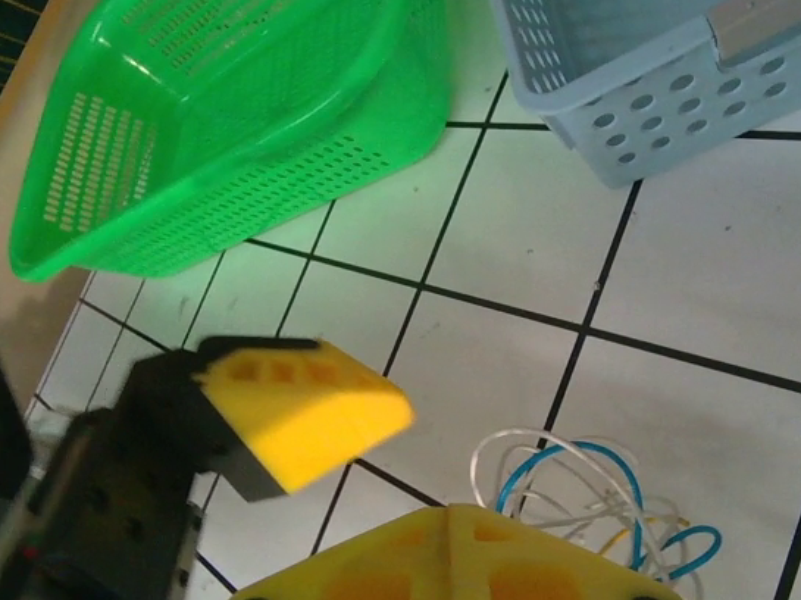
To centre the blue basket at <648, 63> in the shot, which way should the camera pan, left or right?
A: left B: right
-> B: right
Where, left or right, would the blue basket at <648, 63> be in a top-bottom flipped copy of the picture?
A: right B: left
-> A: right
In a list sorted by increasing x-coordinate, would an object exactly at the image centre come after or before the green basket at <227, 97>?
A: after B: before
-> A: after
